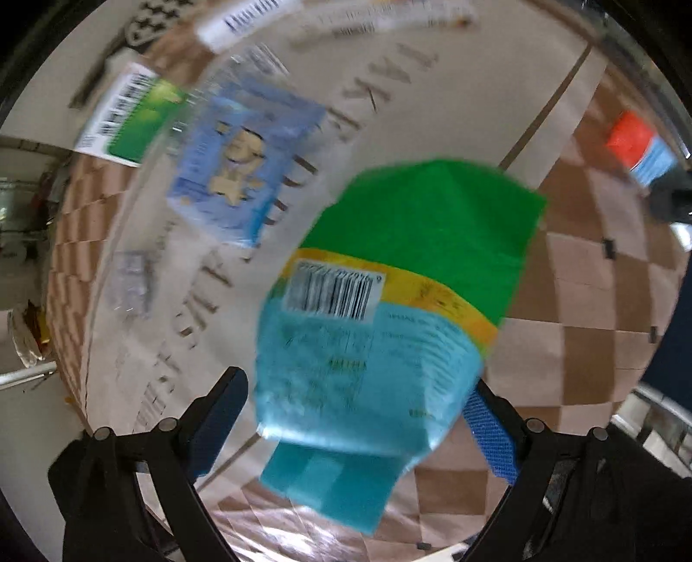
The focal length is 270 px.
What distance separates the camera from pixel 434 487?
0.393ft

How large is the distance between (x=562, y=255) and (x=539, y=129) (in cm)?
6.9

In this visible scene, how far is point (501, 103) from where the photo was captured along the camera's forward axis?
0.325ft

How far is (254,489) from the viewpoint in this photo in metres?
0.147

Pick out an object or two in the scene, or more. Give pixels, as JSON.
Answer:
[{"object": "pale blue printed sachet", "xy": [242, 160]}, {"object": "barcode", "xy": [334, 290]}]

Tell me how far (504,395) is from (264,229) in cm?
14.9

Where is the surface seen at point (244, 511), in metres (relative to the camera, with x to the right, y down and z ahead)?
(-0.089, 0.186, 0.156)

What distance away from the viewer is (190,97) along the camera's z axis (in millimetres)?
137

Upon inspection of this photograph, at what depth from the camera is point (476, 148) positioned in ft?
0.346

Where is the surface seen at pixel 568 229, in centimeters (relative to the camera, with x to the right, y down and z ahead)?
(10.3, -3.0, 9.0)

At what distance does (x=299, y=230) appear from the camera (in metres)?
0.130

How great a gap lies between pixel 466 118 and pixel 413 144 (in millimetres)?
35

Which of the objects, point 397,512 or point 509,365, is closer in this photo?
point 509,365

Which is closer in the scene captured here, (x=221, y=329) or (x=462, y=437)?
(x=462, y=437)

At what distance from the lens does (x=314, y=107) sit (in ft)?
0.405

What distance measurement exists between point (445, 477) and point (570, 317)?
0.109 m

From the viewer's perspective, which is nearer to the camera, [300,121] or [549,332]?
[549,332]

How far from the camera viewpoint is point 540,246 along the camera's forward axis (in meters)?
0.097
